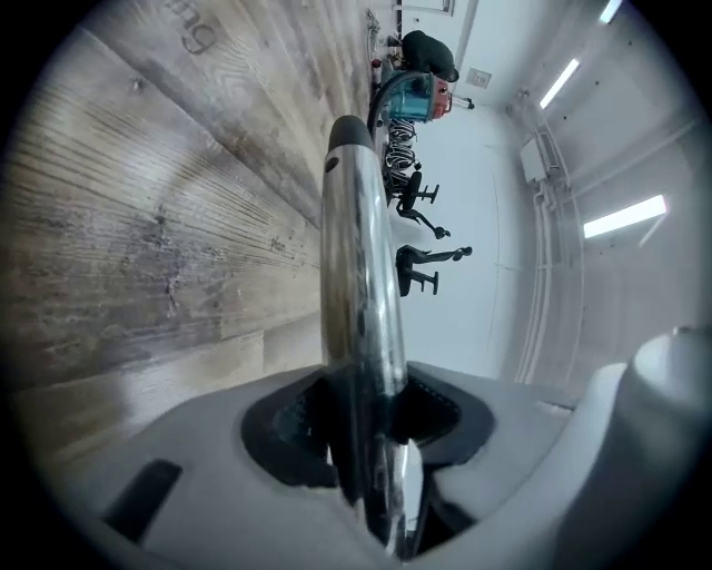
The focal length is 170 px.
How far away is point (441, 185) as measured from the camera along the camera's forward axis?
238.1 centimetres

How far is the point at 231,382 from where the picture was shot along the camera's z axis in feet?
0.520

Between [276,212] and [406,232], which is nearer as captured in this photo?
[276,212]

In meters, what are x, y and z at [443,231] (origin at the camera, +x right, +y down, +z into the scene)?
(1.128, -0.722, 2.126)

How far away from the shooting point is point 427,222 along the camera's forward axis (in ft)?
6.734

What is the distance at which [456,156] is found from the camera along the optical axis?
7.692 feet

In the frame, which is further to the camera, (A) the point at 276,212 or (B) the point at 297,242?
(B) the point at 297,242

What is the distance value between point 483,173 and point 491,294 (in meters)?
2.182

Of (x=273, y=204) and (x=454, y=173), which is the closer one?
(x=273, y=204)

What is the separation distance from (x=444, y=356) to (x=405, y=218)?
2.232m

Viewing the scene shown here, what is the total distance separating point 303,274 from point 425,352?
2.559m

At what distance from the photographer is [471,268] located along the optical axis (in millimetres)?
2335

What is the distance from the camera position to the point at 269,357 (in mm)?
240

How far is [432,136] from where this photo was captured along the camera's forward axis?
93.38 inches

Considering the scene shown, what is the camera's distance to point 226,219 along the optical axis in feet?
0.437

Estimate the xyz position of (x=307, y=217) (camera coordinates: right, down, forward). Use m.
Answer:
(-0.103, -0.126, 0.301)

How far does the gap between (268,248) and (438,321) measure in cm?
258.8
